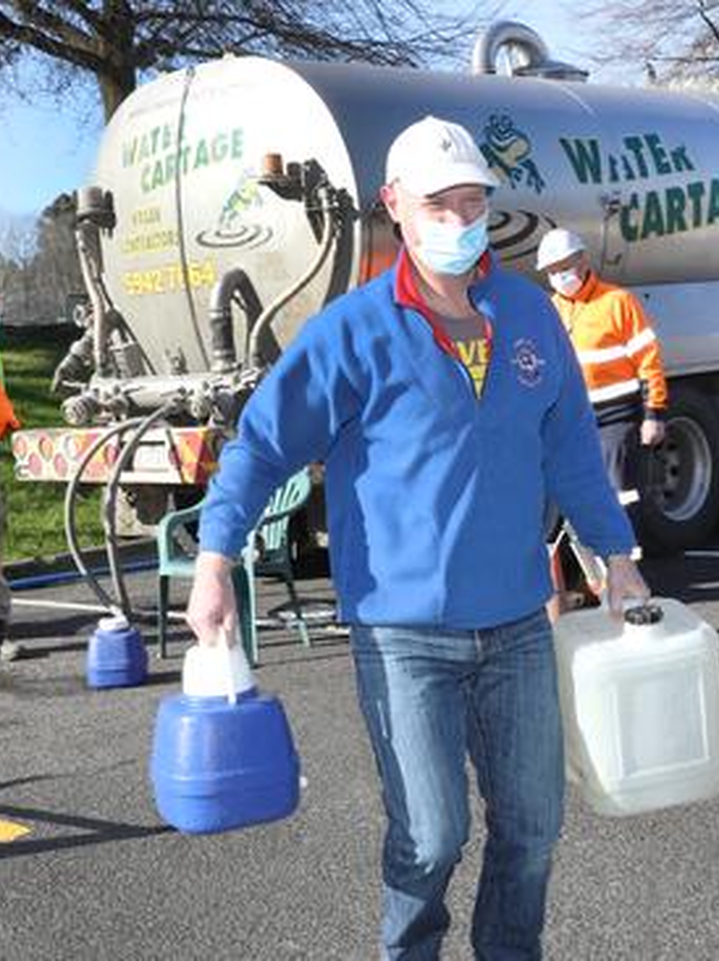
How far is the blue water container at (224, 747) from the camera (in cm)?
290.8
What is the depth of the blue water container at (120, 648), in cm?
652.3
